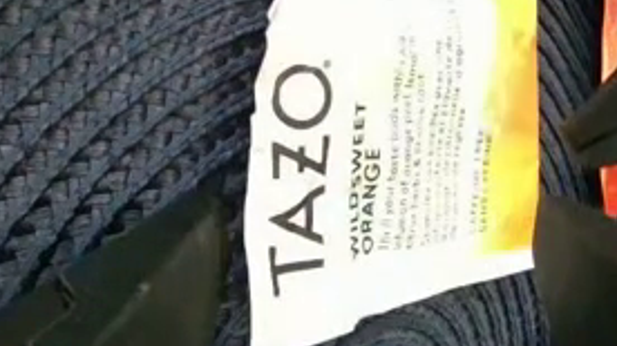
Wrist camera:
(1) Depth to point (546, 248), please. Report lengths in centimeters. Just the number.
Solution: 10.3
(2) Work out how far point (175, 320) is from point (79, 331). Report lengths in centimeters. Just the number.
Solution: 1.9
(3) Give me the depth of point (249, 36). Report lengths in centimeters. Just the number.
Solution: 11.0
(4) whether point (117, 219) is farther from the viewer than point (79, 331)
Solution: Yes
(5) camera to point (255, 135) distance pls
Report lengths in centimeters. Just the number.
Solution: 11.1
